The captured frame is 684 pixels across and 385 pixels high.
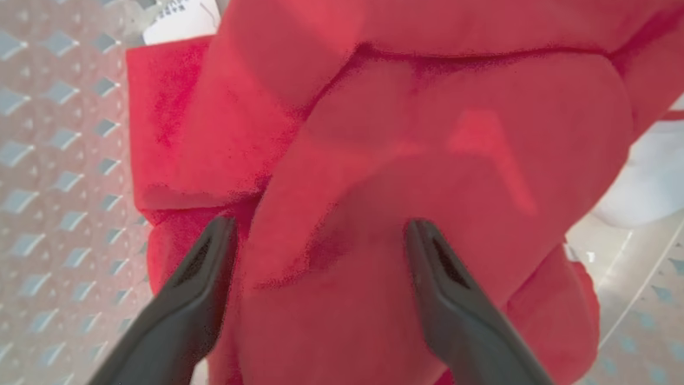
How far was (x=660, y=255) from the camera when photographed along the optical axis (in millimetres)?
172

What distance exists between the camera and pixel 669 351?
0.16 m

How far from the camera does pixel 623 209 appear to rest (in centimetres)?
16.6

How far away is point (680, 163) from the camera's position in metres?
0.16

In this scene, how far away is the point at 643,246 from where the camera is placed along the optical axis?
0.580 feet

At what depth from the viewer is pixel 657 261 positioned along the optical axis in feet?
0.57

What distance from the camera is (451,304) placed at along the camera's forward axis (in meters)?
0.08

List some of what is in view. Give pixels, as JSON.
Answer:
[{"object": "clothing", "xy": [433, 82]}]

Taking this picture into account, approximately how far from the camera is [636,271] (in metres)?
0.18
